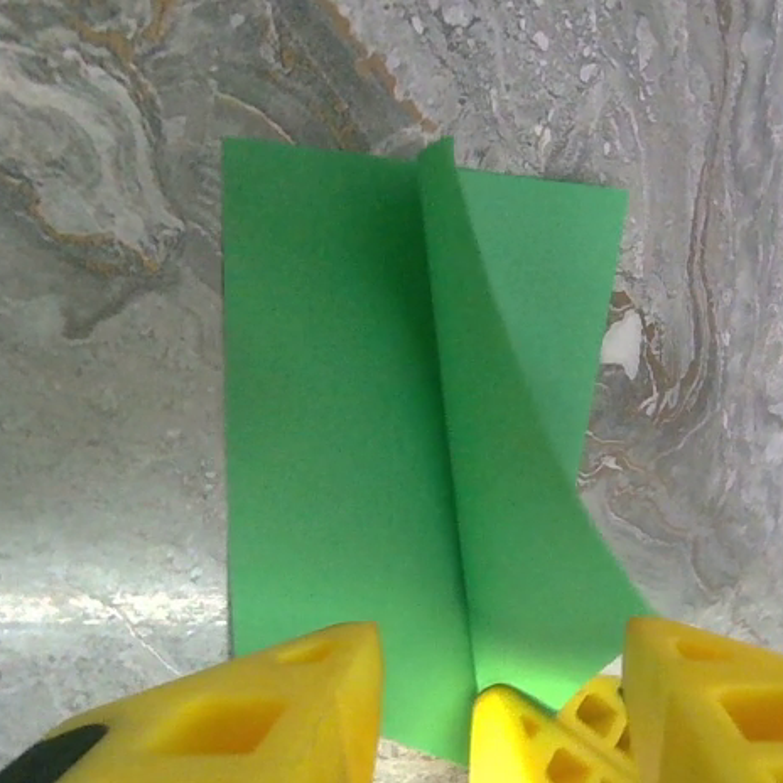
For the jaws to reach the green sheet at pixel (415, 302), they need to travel 0.7 inches to the left, 1.3 inches up and 2.5 inches forward.
